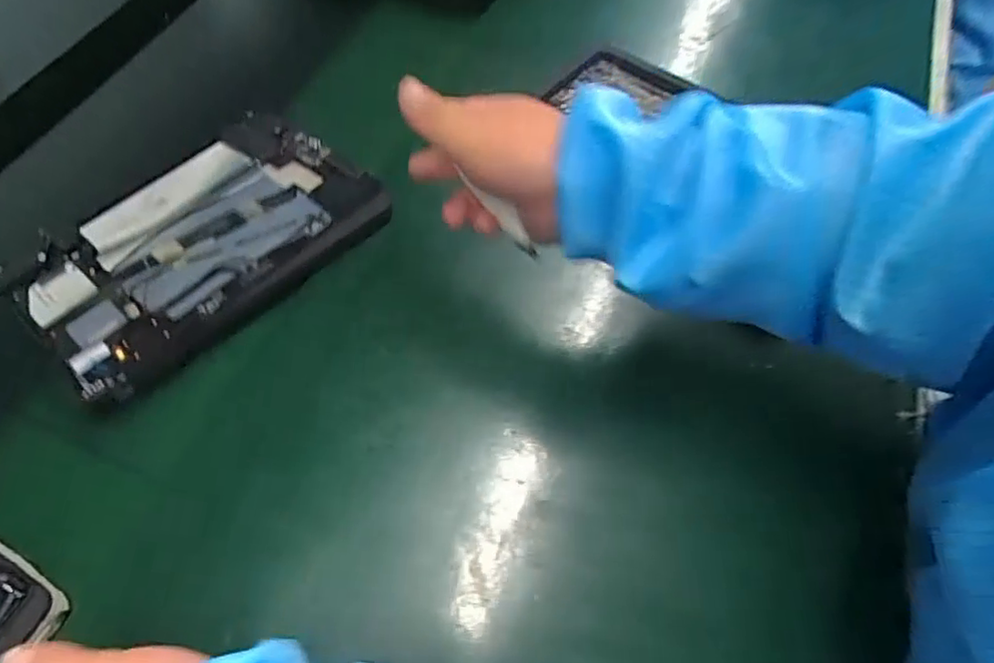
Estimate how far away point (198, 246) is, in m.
0.417
